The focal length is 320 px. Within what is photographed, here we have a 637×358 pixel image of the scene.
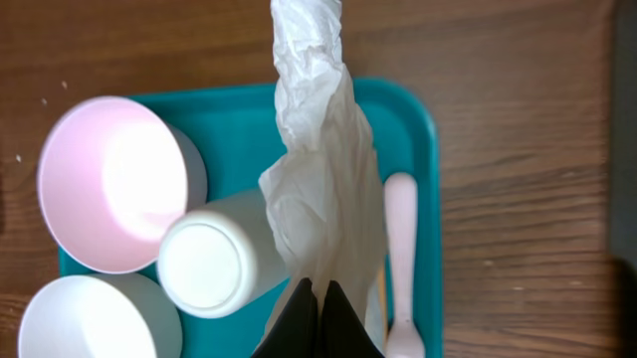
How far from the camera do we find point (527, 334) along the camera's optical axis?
8.47 inches

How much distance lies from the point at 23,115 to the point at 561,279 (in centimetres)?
45.4

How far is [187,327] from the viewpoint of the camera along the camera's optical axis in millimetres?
261

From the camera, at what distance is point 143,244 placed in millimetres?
244

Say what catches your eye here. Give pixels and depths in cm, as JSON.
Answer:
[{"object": "white fork", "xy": [400, 248], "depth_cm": 22.0}, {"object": "crumpled white napkin", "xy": [318, 170], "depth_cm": 11.2}, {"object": "teal tray", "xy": [423, 113], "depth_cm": 20.4}, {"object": "small white cup", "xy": [215, 264], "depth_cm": 16.1}, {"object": "pink-tinted bowl", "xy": [105, 179], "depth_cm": 25.7}]

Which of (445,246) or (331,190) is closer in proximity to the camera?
(331,190)

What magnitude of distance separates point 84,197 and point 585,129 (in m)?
0.358

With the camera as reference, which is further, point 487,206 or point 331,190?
point 487,206

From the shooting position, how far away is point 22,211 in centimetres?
29.6

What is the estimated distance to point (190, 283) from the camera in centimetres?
16.4

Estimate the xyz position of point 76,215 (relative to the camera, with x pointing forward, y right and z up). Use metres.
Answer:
(0.240, -0.183, -0.027)

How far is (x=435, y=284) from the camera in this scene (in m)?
0.210

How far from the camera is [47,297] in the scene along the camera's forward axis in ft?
0.771

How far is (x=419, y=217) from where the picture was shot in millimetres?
216

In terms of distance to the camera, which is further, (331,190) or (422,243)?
(422,243)

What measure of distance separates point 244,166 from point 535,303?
224 millimetres

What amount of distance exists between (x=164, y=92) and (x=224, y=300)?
17.0 centimetres

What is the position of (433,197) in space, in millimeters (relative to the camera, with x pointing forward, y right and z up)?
(208, 73, -11)
